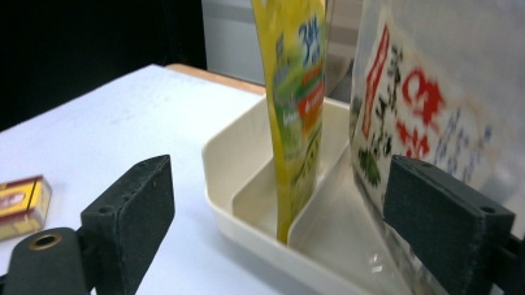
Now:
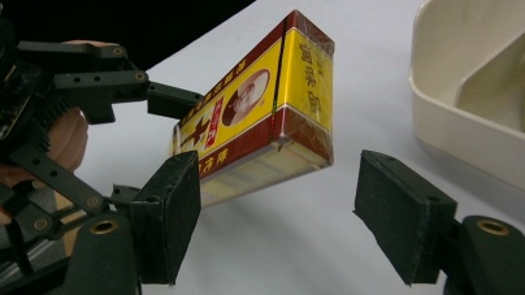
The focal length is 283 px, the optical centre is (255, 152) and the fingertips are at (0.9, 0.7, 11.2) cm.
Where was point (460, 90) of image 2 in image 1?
[232, 203]
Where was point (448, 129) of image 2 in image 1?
[232, 229]
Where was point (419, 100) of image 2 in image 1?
[211, 208]
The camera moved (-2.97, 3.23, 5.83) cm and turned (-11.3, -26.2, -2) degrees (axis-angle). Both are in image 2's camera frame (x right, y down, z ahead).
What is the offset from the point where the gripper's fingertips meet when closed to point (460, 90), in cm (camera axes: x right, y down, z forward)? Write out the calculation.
Match in image 1: (232, 203)
Lens distortion: small
Without the rotation = (232, 203) rotated by (11.3, 26.2, 2) degrees = (366, 149)
Shift in x = 366 - 460 = -94 px
Pixels from centre = 366 - 255 = 111 px
Depth = (focal length · move right - pixels from centre · move ahead) / shift = (283 · (-2.97) - 111 · 5.83) / (-94) = (-840.51 - 647.13) / (-94) = -1487.64 / (-94) = 15.8 cm
Right of the camera ≈ 11.6 cm
Down from the camera ≈ -3.5 cm
From the fingertips = (right, down, depth) - fingertips = (11.6, -3.5, 15.8) - (0.9, 0.7, 11.2) = (10.7, -4.2, 4.6) cm
Between the fingers? no
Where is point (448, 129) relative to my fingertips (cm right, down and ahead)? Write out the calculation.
Match in image 1: (232, 229)
Lens distortion: small
Without the rotation = (232, 229) rotated by (11.3, 26.2, 2) degrees = (364, 175)
Shift in x = 364 - 448 = -84 px
Pixels from centre = 364 - 255 = 109 px
Depth = (focal length · move right - pixels from centre · move ahead) / shift = (283 · (-2.97) - 109 · 5.83) / (-84) = (-840.51 - 635.47) / (-84) = -1475.98 / (-84) = 17.6 cm
Right of the camera ≈ 12.2 cm
Down from the camera ≈ -1.4 cm
From the fingertips = (right, down, depth) - fingertips = (12.2, -1.4, 17.6) - (0.9, 0.7, 11.2) = (11.3, -2.1, 6.4) cm
Between the fingers? no
